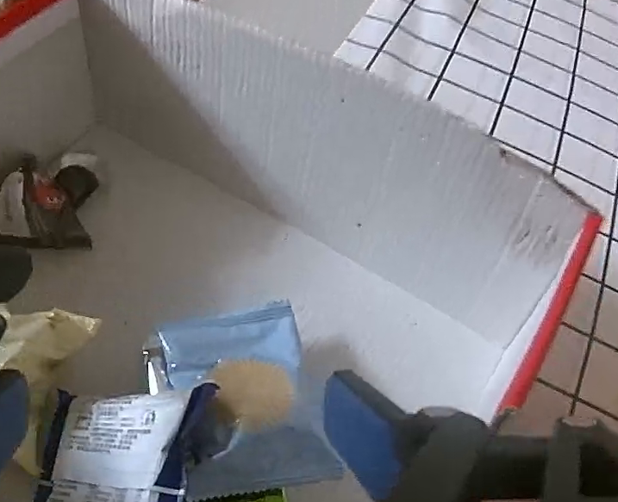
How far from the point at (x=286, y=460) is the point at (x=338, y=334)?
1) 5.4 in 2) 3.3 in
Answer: 2
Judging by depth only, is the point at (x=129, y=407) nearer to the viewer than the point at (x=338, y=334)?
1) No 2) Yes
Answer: 2
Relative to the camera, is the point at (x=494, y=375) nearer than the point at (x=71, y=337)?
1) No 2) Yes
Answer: 1
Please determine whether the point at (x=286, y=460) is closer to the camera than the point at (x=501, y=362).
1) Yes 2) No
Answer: 1
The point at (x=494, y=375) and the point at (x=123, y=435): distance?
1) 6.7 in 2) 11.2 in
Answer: 1
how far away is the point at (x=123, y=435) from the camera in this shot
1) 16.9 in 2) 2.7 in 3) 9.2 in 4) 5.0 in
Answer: 3
